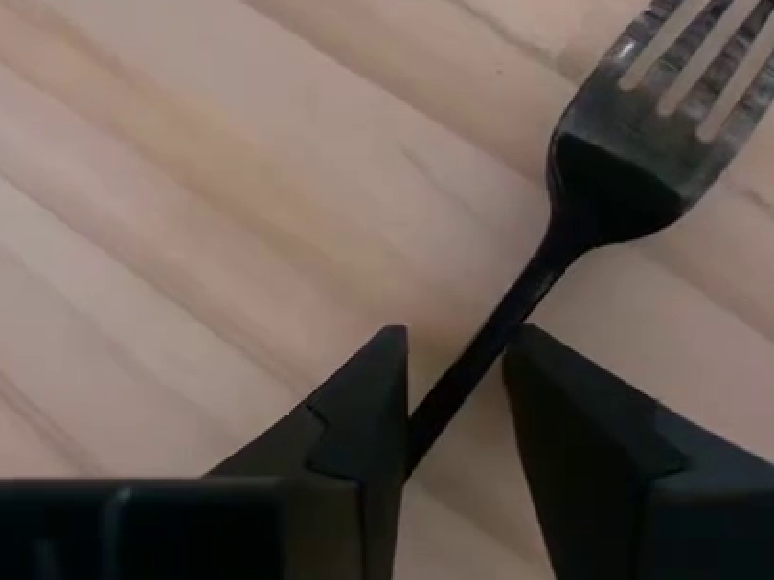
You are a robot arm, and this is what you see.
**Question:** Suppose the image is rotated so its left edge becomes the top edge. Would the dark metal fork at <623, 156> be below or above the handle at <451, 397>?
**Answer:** below

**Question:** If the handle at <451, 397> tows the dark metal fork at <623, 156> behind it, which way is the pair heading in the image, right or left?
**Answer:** left

